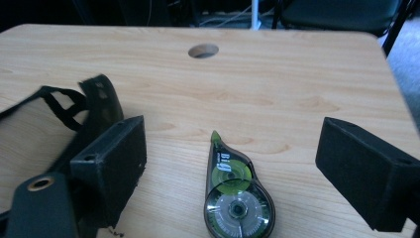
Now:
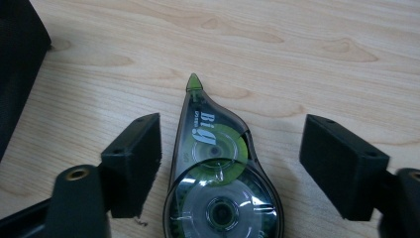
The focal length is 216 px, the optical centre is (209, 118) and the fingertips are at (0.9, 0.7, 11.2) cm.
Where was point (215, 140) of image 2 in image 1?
[231, 168]
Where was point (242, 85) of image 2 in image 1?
[246, 135]
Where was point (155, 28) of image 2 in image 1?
[186, 103]
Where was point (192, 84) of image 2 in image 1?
[214, 137]
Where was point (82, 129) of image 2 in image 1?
[148, 170]
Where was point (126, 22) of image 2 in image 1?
[167, 101]
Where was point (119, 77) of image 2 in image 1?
[167, 137]
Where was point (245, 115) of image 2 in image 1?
[249, 154]
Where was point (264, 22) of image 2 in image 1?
[259, 91]
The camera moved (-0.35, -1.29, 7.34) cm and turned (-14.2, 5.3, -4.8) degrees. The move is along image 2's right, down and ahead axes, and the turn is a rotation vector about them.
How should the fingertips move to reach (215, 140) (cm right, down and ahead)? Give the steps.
Match in image 1: (231, 168)
Lens distortion: small
Corrected for the turn = (231, 168) rotated by (14.2, -5.3, 4.8) degrees = (209, 114)
Shift in y = 114 - 140 = -26 px
Pixels from centre = 114 - 118 = -4 px
Depth = (focal length · move down - pixels from centre · move ahead) / shift = (216 · (-1.29) - (-4) · 7.34) / (-26) = (-278.64 - (-29.36)) / (-26) = -249.28 / (-26) = 9.6 cm
Right of the camera = (x - centre x) · depth / focal length = (215 - 209) · 9.6 / 216 = 0.3 cm
Down from the camera = (y - centre y) · depth / focal length = (140 - 118) · 9.6 / 216 = 1.0 cm
From the fingertips = (right, down, depth) - fingertips = (0.3, 1.0, 9.6) - (0.9, 0.7, 11.2) = (-0.6, 0.3, -1.6) cm
Would the fingertips close on that exact spot? yes
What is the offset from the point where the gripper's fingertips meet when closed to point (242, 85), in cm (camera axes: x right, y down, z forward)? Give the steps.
Match in image 1: (246, 135)
Lens distortion: small
Corrected for the turn = (246, 135) rotated by (14.2, -5.3, 4.8) degrees = (227, 83)
Shift in x = 227 - 242 = -15 px
Pixels from centre = 227 - 209 = 18 px
Depth = (focal length · move right - pixels from centre · move ahead) / shift = (216 · (-0.35) - 18 · 7.34) / (-15) = (-75.6 - 132.12) / (-15) = -207.72 / (-15) = 13.8 cm
Right of the camera = (x - centre x) · depth / focal length = (242 - 209) · 13.8 / 216 = 2.1 cm
Down from the camera = (y - centre y) · depth / focal length = (85 - 118) · 13.8 / 216 = -2.1 cm
From the fingertips = (right, down, depth) - fingertips = (2.1, -2.1, 13.8) - (0.9, 0.7, 11.2) = (1.2, -2.8, 2.6) cm
Would the fingertips close on that exact spot? no
